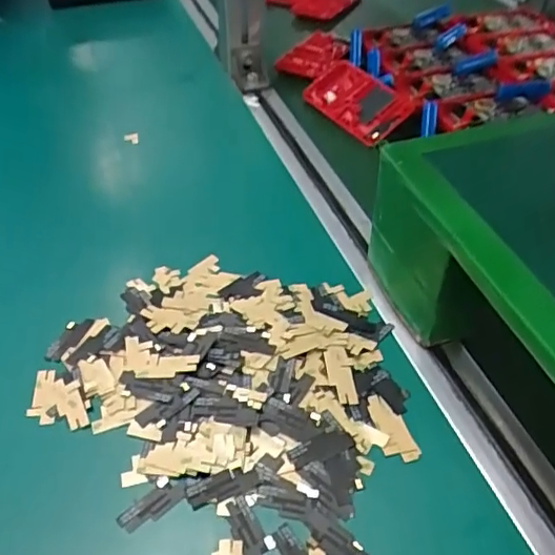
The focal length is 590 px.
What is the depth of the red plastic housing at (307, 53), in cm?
72.7
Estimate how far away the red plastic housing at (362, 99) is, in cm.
62.4
